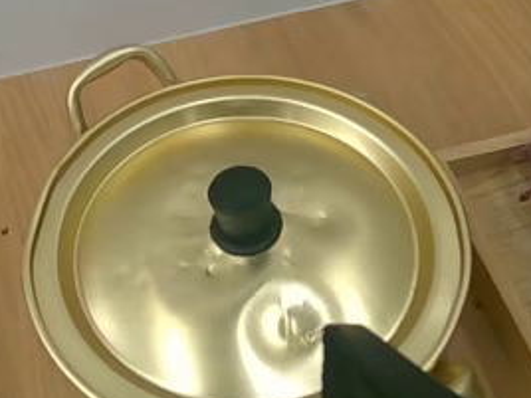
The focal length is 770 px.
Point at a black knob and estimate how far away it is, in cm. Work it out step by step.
Location: (240, 195)
Endpoints: (244, 167), (244, 254)
Apparent size = 254 - 167 = 87 px
Physical size ≈ 3.3 cm
Depth = focal length × physical size / apparent size = 770 × 3.3 / 87 = 29.2 cm
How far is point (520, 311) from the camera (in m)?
0.322
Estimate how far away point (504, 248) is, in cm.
36.0
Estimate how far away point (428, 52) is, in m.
0.458
